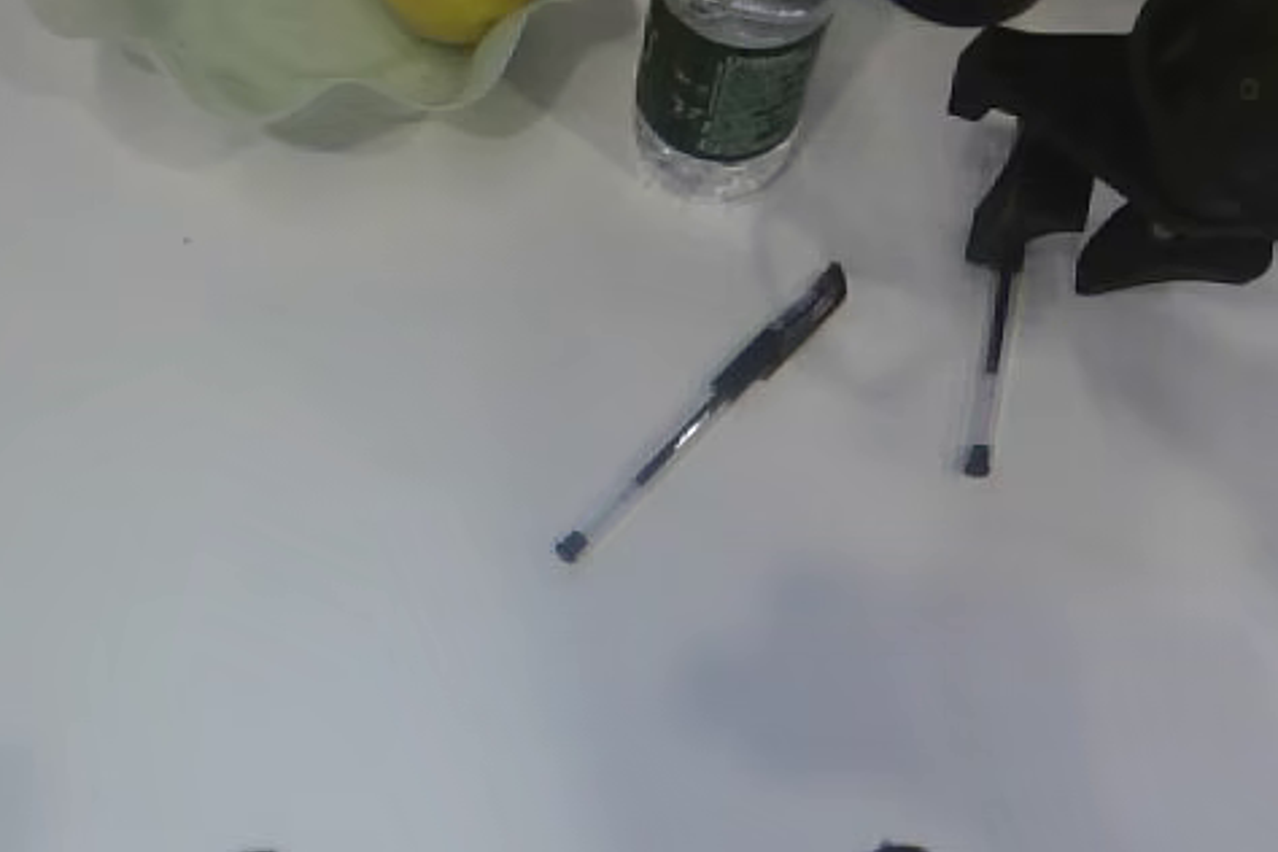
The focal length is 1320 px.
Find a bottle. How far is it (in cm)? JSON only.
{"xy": [726, 57], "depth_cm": 42.1}
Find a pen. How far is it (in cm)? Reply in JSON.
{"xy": [780, 341], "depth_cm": 46.7}
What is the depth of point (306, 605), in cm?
43.2
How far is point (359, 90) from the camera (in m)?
0.499
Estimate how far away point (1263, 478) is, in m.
0.466
